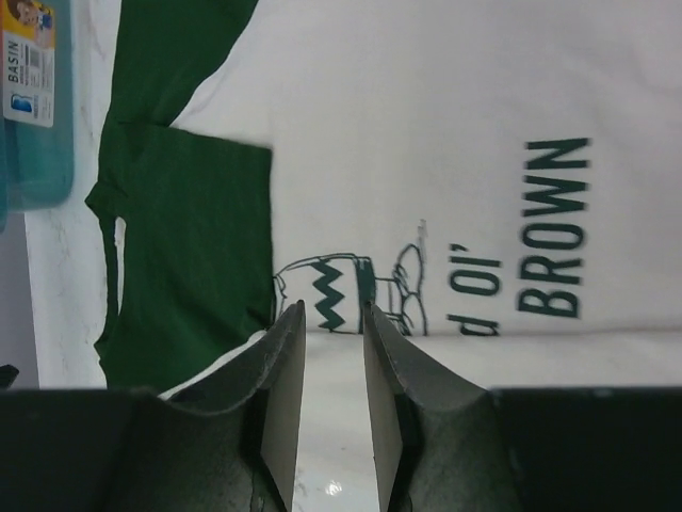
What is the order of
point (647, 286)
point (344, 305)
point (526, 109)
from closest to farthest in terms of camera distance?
point (647, 286)
point (526, 109)
point (344, 305)

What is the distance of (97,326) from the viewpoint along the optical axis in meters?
0.49

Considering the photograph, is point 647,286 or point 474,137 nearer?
point 647,286

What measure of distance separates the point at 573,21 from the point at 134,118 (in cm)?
37.5

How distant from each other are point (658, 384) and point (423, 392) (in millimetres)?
181

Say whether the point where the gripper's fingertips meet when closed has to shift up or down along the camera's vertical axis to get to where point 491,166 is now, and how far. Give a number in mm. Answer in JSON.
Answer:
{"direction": "up", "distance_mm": 69}

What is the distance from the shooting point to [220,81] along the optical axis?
33.7 cm

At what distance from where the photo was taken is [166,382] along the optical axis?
406 millimetres

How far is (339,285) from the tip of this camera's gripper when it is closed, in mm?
138

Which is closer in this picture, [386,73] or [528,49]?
[528,49]

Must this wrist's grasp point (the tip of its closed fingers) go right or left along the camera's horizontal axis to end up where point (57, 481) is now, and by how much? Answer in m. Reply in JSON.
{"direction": "left", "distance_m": 0.018}

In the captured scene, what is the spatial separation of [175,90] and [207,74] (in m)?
0.04

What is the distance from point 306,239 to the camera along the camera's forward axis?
0.985 feet

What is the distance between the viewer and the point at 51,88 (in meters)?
0.45

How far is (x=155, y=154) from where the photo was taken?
381 mm

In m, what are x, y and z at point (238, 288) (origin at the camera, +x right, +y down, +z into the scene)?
(-0.082, 0.026, 0.340)

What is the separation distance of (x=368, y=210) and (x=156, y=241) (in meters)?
0.23

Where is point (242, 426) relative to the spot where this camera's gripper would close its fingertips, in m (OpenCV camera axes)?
(-0.011, 0.001, -0.095)

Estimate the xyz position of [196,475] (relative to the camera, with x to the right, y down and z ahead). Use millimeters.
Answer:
(-16, 25, 47)

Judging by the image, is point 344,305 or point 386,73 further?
point 344,305

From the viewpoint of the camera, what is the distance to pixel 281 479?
0.285ft

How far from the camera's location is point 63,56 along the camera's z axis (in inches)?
17.91

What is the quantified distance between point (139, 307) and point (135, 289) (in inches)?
0.74

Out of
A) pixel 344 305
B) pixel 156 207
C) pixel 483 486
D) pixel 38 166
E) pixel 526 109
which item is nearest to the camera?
pixel 483 486

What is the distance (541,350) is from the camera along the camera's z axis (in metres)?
0.22

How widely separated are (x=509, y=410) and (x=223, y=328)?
0.34 metres

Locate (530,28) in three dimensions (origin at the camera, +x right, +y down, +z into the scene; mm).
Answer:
(97, -116, 208)
